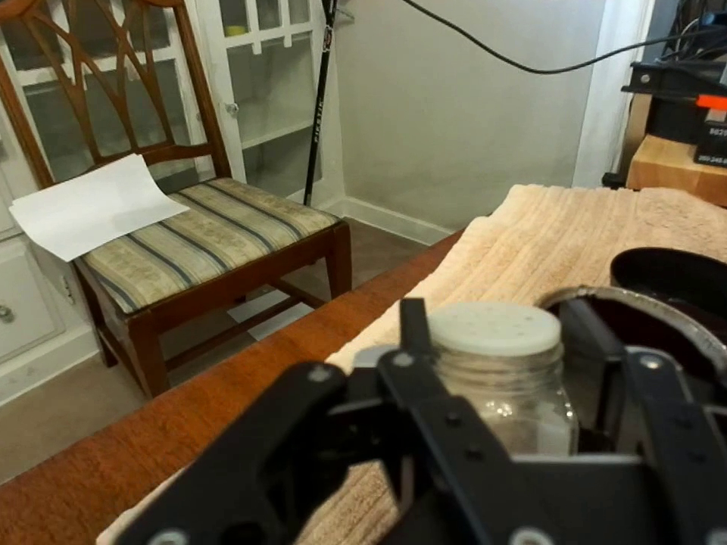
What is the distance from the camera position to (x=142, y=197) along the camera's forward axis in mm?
1253

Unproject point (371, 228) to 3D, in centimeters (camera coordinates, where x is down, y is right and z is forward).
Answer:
(-16.6, 3.1, 207.6)

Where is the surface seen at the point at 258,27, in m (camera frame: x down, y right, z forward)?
(-0.711, -0.303, 1.631)

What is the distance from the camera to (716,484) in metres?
0.078

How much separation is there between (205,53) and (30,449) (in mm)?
1021

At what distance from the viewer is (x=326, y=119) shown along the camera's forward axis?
1.952 metres

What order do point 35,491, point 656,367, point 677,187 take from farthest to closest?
point 677,187 > point 35,491 > point 656,367

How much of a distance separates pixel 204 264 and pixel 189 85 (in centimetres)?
59.0

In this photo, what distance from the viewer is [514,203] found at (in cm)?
48.3

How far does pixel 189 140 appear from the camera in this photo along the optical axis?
4.733 ft

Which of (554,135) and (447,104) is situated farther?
(447,104)

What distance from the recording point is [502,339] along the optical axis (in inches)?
5.87

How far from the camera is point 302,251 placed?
115.5 centimetres

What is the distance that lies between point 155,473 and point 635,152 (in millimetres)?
479

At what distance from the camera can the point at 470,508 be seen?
73 millimetres

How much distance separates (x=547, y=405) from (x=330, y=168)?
1957mm

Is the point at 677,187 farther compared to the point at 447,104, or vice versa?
the point at 447,104

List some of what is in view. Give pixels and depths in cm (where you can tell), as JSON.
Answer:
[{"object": "wooden chair", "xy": [238, 221], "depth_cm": 119.6}, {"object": "small glass container", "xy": [494, 371]}]
